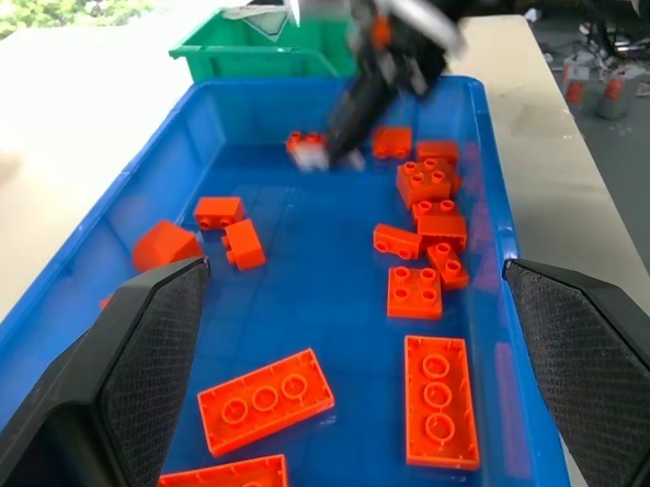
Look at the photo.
**Question:** is the spot at pixel x=403, y=344 more distant from the lens than the spot at pixel x=204, y=30
(Y/N)
**Answer:** N

**Question:** What is the depth value of the spot at pixel x=547, y=202 (cm)?
**Answer:** 31.2 cm

**Question:** Can you tell how far the spot at pixel x=340, y=128 is from the camera (cm)?
**Answer:** 23.4 cm

**Question:** Find the depth of the spot at pixel x=362, y=56. In cm, please.
**Answer:** 22.3 cm

**Question:** From where this photo was taken, how far away is the spot at pixel x=418, y=377 (cm)?
**Answer:** 20.6 cm

**Question:** The spot at pixel x=351, y=388 — depth (cm)?
**Answer:** 21.4 cm

**Question:** Q: distance between the spot at pixel x=204, y=30 and the spot at pixel x=340, y=128 (cm)?
**Answer:** 26.5 cm

